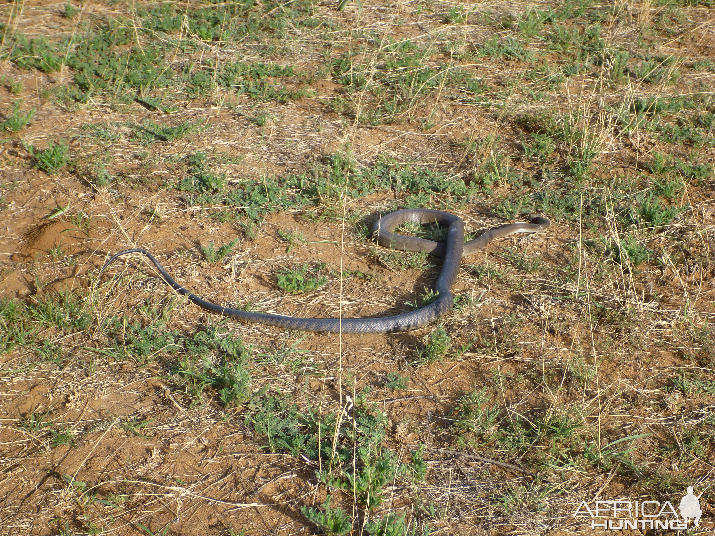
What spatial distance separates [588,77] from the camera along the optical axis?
7020 mm

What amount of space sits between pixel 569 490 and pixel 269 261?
115 inches

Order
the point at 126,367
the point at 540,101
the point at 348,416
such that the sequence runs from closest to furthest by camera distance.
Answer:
the point at 348,416
the point at 126,367
the point at 540,101

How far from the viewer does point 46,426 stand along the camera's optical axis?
3.36 metres

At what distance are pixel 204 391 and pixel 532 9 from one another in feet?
23.7

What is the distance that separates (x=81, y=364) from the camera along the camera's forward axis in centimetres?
379

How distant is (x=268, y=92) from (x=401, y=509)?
5404 millimetres

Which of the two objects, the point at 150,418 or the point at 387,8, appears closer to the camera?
the point at 150,418

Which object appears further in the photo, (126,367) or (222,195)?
(222,195)

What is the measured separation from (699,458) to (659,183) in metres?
3.16

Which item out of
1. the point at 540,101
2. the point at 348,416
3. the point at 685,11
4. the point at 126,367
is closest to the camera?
the point at 348,416

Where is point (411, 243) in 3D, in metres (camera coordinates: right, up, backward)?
(0.49, 0.22, -5.07)

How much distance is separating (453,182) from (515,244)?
105 centimetres

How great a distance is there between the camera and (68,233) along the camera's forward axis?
191 inches

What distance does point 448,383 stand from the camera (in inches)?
147

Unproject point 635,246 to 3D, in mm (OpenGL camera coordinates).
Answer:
(2377, 182, -4707)

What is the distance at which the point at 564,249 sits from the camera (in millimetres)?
4957

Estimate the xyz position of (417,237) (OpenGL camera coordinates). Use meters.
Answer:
(0.57, 0.30, -5.29)

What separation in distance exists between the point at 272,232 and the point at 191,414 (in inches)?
82.0

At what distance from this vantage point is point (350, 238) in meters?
5.16

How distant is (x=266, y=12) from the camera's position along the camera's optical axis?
800 centimetres

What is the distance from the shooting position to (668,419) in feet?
11.3

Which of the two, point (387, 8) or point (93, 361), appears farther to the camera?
point (387, 8)
